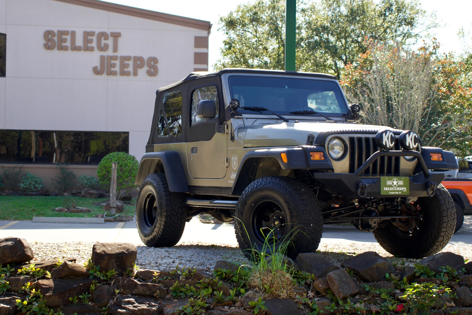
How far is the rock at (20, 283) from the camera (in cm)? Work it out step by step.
Endpoints: (7, 280), (31, 278)
Actual size ≈ 20.6 cm
Size in the image = √((31 − 7)² + (280 − 278)²) = 24 px
Focal length ≈ 480 px
Depth = focal length × actual size ÷ size in the image = 480 × 20.6 ÷ 24 = 412.0 cm
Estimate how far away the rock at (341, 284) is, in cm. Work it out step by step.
Endpoints: (334, 270), (350, 296)
Actual size ≈ 25.9 cm
Size in the image = √((350 − 334)² + (296 − 270)²) = 31 px
Depth = focal length × actual size ÷ size in the image = 480 × 25.9 ÷ 31 = 401.0 cm
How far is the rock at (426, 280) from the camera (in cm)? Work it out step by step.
Endpoints: (413, 280), (442, 281)
Actual size ≈ 26.0 cm
Size in the image = √((442 − 413)² + (281 − 280)²) = 29 px
Depth = focal length × actual size ÷ size in the image = 480 × 26.0 ÷ 29 = 430.3 cm
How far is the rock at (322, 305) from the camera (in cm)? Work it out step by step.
Endpoints: (323, 297), (323, 314)
Actual size ≈ 14.5 cm
Size in the image = 314 − 297 = 17 px
Depth = focal length × actual size ÷ size in the image = 480 × 14.5 ÷ 17 = 409.4 cm
